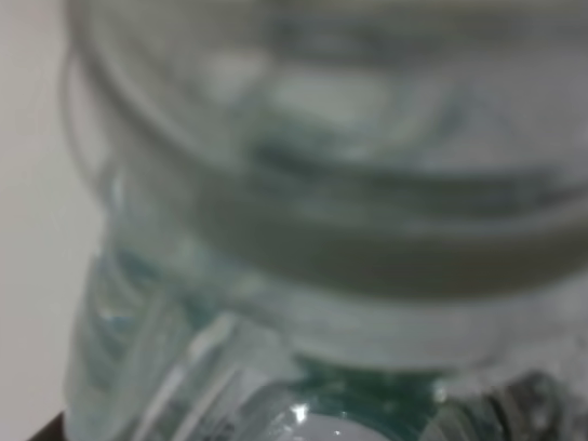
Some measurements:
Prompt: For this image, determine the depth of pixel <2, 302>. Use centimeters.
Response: roughly 24.6 centimeters

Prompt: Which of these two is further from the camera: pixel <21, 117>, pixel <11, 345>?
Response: pixel <11, 345>

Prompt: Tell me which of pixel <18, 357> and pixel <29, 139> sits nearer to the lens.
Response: pixel <29, 139>

